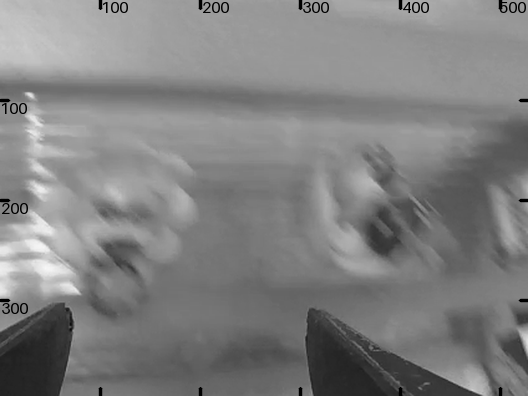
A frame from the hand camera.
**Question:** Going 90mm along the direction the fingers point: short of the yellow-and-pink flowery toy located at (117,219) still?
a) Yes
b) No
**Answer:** b) No

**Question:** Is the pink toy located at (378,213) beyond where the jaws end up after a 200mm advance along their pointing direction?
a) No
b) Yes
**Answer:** a) No

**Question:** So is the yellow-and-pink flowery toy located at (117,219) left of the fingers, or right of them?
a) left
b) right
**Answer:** a) left

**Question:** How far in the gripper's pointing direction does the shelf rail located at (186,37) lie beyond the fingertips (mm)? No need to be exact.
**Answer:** 7mm

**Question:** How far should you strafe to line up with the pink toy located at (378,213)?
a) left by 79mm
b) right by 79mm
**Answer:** b) right by 79mm

